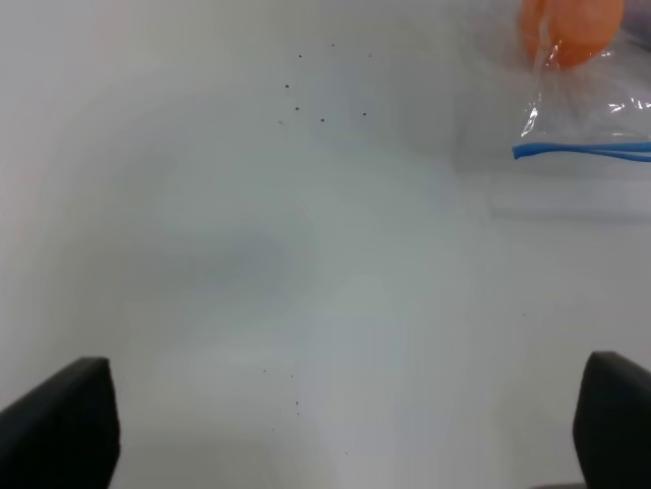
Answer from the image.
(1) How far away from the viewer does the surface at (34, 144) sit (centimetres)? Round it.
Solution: 47 cm.
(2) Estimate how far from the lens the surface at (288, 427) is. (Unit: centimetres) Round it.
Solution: 34 cm.
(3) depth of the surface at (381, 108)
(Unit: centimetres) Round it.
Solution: 49 cm.
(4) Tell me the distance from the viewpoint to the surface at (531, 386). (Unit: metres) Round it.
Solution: 0.35 m.
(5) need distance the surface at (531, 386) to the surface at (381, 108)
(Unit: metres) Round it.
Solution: 0.25 m.
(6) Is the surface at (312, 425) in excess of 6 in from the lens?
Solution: Yes.
